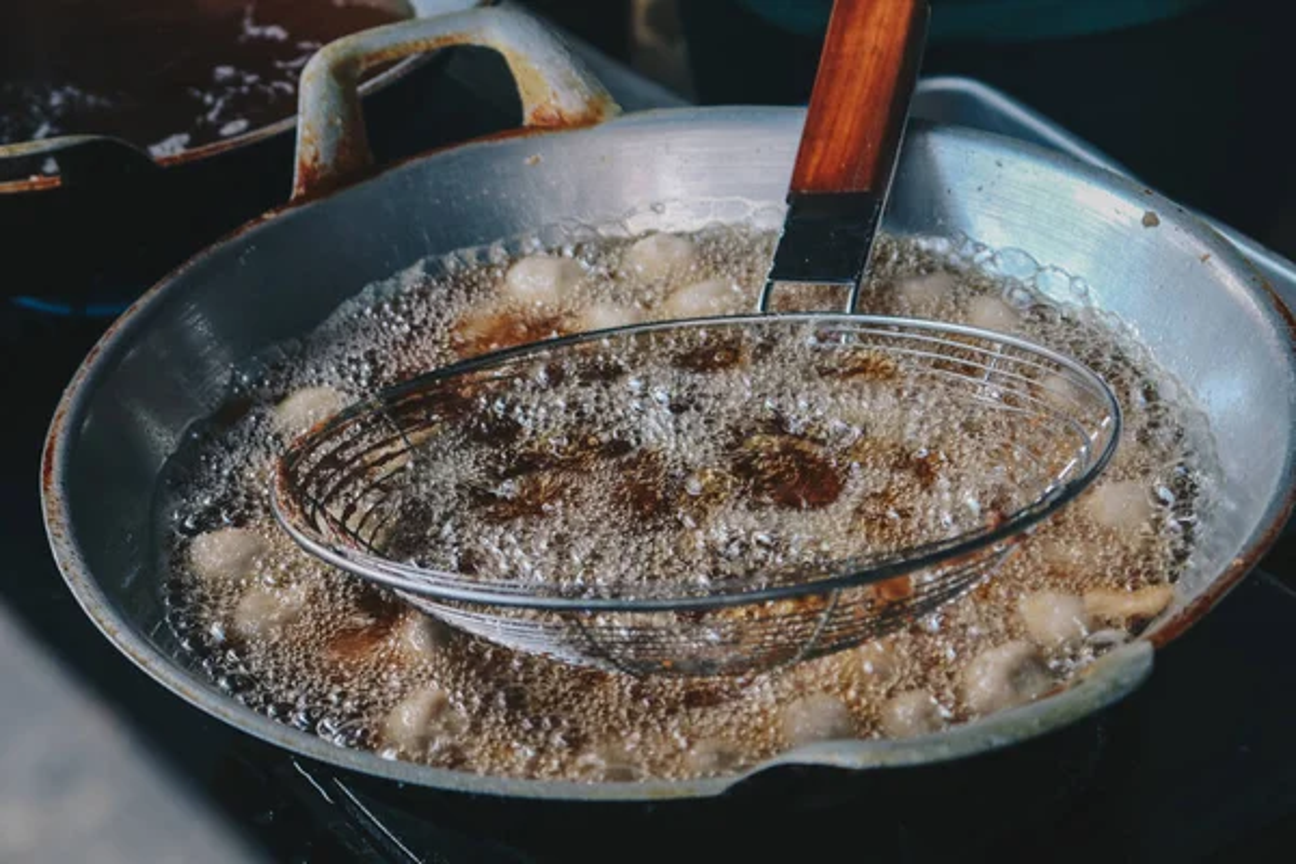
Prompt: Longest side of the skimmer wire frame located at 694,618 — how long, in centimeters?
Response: approximately 21.9 centimeters

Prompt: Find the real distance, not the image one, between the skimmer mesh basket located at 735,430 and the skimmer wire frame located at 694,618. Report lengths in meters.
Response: approximately 0.087 meters

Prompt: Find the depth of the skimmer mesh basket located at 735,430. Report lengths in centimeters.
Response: approximately 60.3 centimeters

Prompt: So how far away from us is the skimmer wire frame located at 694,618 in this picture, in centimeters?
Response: approximately 53.5 centimeters

